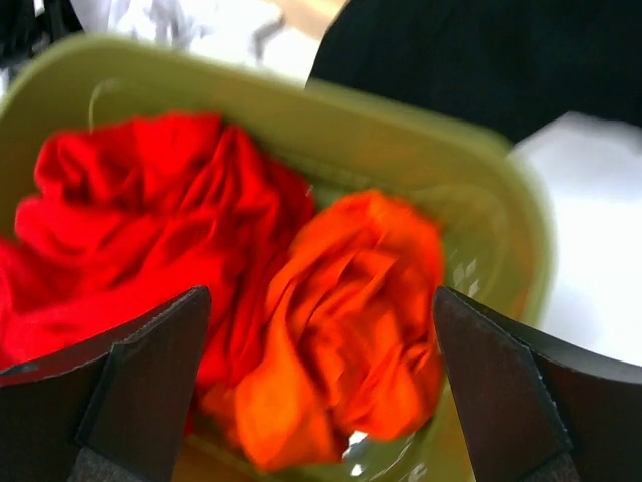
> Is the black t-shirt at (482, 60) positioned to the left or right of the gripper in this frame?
right
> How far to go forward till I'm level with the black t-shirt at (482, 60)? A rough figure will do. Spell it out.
twenty-four centimetres
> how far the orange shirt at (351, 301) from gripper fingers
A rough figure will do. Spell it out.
thirteen centimetres
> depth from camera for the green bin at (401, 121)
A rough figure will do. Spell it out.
twenty-four centimetres
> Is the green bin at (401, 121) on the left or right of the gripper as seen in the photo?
right
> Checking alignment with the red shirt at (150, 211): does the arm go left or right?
left
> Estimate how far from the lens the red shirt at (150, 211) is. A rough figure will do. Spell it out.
twenty-seven centimetres
